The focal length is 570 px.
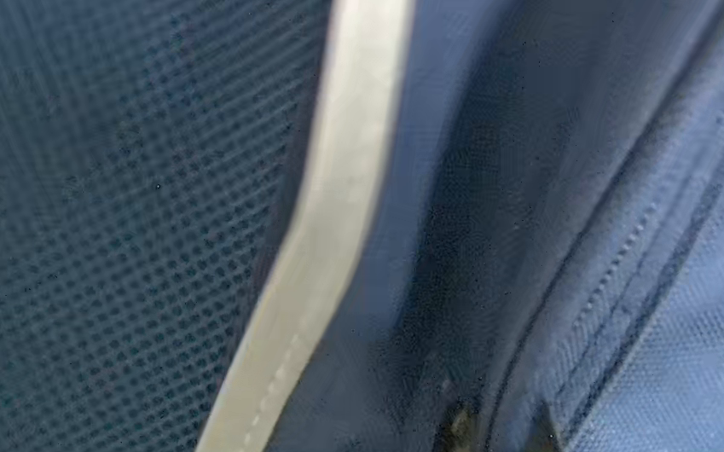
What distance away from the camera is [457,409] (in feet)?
0.310

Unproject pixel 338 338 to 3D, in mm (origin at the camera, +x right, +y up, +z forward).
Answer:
(-3, -16, 102)

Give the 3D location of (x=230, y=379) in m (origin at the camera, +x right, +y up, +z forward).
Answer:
(-0.019, -0.022, 0.104)

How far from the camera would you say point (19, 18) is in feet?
0.278

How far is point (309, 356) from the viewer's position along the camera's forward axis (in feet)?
0.335

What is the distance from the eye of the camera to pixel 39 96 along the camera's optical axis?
0.089 metres

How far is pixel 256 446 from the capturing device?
107 mm

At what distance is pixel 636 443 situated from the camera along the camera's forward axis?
0.311 feet

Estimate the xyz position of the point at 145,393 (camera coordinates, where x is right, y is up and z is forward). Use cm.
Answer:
(-3.3, -2.4, 10.8)

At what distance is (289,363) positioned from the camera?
0.337ft

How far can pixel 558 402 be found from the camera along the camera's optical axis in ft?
0.289

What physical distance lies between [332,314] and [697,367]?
6.2 cm

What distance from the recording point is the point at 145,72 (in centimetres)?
8.6
